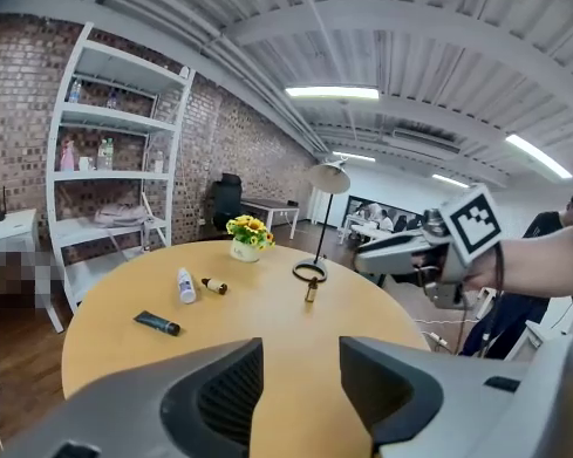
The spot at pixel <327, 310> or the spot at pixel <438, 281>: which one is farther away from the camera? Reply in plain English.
the spot at pixel <327, 310>

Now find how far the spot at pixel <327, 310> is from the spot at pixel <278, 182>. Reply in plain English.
About 4.08 meters apart.

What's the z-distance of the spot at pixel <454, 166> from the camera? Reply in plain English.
The spot at pixel <454, 166> sits about 3.44 meters away.

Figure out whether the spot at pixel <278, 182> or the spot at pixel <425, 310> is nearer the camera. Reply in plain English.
Looks like the spot at pixel <425, 310>.

